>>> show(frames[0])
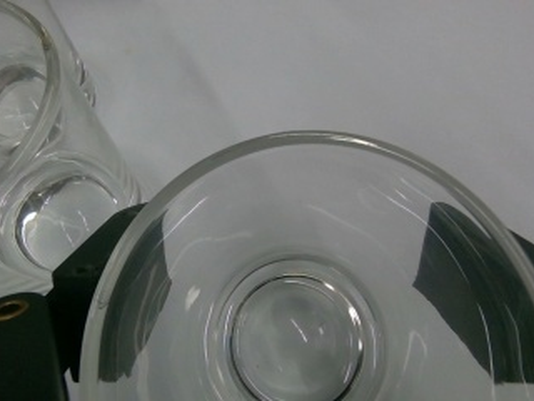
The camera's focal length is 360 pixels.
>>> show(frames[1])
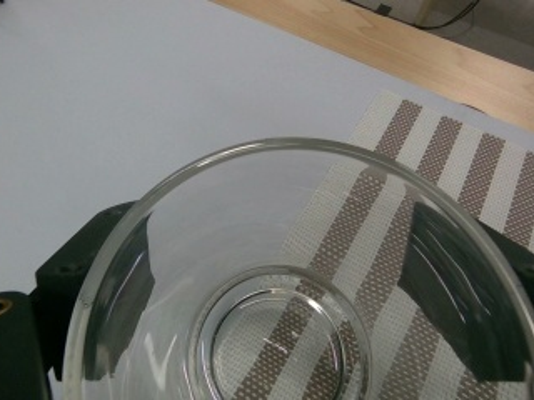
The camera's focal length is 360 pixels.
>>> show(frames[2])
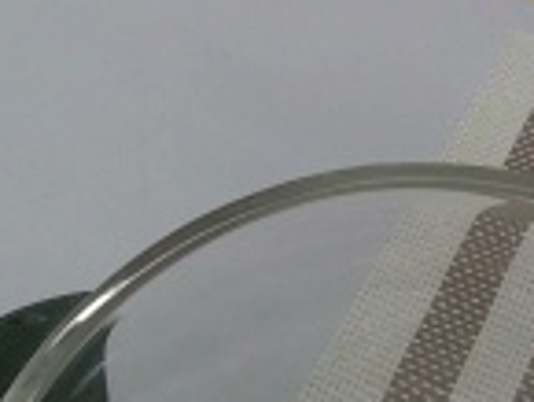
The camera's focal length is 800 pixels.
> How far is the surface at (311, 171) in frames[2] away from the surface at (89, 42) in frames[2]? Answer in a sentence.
In the real scene, the surface at (311, 171) in frames[2] and the surface at (89, 42) in frames[2] are separated by 73 mm, point to point.
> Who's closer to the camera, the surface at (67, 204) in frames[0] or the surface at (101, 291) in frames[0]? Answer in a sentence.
Of the surface at (67, 204) in frames[0] and the surface at (101, 291) in frames[0], the one in front from the camera's view is the surface at (101, 291) in frames[0].
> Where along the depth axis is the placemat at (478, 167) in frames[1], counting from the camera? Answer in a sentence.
The z-distance from the camera to the placemat at (478, 167) in frames[1] is 186 mm.
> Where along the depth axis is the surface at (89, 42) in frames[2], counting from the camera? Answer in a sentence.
From the lens, the surface at (89, 42) in frames[2] is about 219 mm away.
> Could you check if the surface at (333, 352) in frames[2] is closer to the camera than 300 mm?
yes
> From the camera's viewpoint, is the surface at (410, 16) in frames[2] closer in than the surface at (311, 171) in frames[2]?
no
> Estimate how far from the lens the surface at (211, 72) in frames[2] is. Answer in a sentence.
Judging by eye, the surface at (211, 72) in frames[2] is 209 mm from the camera.
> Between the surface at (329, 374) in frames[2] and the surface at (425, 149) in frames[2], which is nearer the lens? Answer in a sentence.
Of the surface at (425, 149) in frames[2] and the surface at (329, 374) in frames[2], nearest the camera position is the surface at (329, 374) in frames[2].
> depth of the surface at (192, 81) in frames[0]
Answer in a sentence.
The distance between the lens and the surface at (192, 81) in frames[0] is 191 mm.
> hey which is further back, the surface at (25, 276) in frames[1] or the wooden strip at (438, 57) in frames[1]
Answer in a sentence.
Of the two, the surface at (25, 276) in frames[1] and the wooden strip at (438, 57) in frames[1], the farther is the wooden strip at (438, 57) in frames[1].
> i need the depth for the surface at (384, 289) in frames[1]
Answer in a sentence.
Seen from the camera, the surface at (384, 289) in frames[1] lies at a depth of 136 mm.
